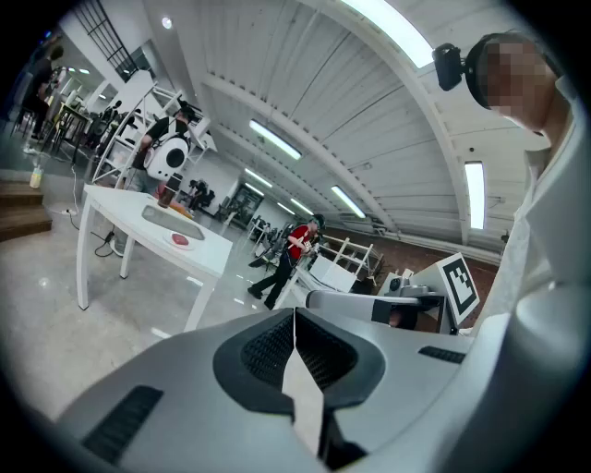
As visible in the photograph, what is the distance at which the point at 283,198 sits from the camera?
16.453 ft

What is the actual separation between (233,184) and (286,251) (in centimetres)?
411.0

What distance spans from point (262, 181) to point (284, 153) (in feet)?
5.505

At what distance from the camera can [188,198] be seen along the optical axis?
172.49 inches

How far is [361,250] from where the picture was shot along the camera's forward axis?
3.808 m

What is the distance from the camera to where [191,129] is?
1920 millimetres

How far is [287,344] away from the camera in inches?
3.60

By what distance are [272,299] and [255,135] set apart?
389.7cm

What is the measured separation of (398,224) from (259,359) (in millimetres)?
4461

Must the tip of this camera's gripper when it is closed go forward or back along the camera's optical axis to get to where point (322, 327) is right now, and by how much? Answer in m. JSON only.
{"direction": "back", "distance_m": 0.036}

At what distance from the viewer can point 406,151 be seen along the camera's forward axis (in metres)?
1.493

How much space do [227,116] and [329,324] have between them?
4.525m

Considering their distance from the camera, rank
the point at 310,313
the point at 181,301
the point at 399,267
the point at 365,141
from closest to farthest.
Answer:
the point at 310,313
the point at 181,301
the point at 365,141
the point at 399,267

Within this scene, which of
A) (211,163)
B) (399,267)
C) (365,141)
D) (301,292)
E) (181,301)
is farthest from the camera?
(211,163)

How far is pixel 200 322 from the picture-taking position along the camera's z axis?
1.010 meters

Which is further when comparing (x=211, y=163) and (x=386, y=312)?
(x=211, y=163)

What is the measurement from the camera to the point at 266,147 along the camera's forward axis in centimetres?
353.9

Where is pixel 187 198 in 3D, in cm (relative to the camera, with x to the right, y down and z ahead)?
(-390.6, -146.0, 437.3)

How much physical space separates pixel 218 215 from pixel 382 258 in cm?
551.3

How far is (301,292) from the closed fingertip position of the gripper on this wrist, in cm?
151.0

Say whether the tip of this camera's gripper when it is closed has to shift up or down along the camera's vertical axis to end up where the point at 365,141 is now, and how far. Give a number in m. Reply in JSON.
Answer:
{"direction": "up", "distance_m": 1.566}

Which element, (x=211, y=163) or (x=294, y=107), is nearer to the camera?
(x=294, y=107)

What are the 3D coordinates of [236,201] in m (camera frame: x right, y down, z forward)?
(-2.016, -1.271, 4.703)

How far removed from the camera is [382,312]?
10.7 centimetres

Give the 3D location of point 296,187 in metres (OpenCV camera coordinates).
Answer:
(0.110, -1.773, 4.750)

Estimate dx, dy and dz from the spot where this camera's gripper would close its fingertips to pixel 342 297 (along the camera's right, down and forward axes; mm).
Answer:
(38, 3, 13)

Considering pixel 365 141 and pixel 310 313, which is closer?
pixel 310 313
